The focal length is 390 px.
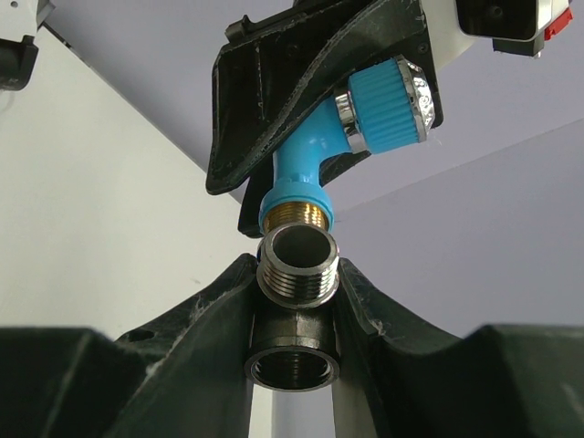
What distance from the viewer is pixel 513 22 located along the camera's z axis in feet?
0.590

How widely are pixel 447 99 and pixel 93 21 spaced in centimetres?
68.6

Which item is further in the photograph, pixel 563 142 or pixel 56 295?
pixel 563 142

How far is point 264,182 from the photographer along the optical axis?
0.185 m

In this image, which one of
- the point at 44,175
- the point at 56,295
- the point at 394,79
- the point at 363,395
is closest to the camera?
the point at 363,395

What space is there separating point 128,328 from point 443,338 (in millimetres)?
606

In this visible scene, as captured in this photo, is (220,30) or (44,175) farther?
(220,30)

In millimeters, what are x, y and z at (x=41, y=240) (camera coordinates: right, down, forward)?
(-331, 28, 524)

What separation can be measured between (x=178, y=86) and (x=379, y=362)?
80.9cm

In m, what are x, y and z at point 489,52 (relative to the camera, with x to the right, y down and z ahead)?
(0.371, -0.312, 0.723)

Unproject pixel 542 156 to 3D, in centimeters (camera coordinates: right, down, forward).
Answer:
(55.0, -13.7, 84.5)

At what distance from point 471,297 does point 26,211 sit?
0.762m

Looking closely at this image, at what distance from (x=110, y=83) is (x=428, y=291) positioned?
768 mm

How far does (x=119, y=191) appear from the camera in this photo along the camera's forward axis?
66.4 centimetres

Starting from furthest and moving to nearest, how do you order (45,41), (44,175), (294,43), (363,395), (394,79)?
1. (45,41)
2. (44,175)
3. (294,43)
4. (394,79)
5. (363,395)

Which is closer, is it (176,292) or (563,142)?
(176,292)

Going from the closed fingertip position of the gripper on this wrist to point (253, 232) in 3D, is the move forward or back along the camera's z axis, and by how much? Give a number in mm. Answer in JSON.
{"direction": "forward", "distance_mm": 29}

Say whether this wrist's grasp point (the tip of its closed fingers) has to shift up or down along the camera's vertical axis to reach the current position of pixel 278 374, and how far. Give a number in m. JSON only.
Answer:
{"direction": "down", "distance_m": 0.026}

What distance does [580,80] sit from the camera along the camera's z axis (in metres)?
0.765

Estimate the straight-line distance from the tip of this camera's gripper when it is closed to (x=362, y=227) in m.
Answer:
0.885

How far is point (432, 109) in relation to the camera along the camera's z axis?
15.8 cm

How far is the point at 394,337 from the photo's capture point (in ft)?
0.243

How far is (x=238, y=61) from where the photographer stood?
192 mm

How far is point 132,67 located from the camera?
0.751 metres

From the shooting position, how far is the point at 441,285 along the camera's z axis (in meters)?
0.813

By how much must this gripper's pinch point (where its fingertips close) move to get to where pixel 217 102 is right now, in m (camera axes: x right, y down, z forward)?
(-0.035, -0.072, 0.034)
